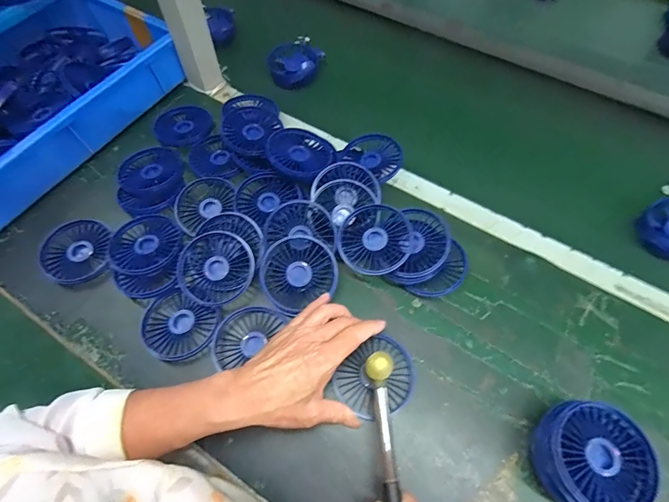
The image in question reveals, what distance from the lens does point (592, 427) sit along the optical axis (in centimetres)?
31.9

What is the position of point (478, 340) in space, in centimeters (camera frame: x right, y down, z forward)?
(16.6, 10.3, 40.7)

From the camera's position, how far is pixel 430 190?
50.5 centimetres

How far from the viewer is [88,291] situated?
44.8cm

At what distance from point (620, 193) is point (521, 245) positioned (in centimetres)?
51.3

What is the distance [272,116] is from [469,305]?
38.0 centimetres

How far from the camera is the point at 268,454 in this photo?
36.1 cm

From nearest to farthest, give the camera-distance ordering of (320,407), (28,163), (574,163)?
(320,407) < (28,163) < (574,163)

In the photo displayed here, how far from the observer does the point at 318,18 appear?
805mm

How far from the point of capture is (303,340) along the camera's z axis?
13.50 inches

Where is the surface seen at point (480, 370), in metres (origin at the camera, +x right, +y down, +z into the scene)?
(0.163, 0.133, 0.394)

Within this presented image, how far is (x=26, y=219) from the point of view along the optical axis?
0.477 metres

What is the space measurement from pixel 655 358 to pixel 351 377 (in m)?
0.341

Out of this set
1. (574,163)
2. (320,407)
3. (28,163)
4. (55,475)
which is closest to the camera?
(55,475)

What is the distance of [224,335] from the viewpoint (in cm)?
40.2

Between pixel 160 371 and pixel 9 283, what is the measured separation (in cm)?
23.1

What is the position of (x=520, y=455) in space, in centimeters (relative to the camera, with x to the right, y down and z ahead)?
(18.8, 20.7, 35.6)

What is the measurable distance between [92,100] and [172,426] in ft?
1.451

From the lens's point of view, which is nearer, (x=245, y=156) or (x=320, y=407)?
(x=320, y=407)

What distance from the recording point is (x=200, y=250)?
43.6 cm

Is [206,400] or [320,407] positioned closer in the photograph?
[206,400]

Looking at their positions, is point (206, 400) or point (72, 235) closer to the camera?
point (206, 400)

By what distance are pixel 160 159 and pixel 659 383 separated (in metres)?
0.676
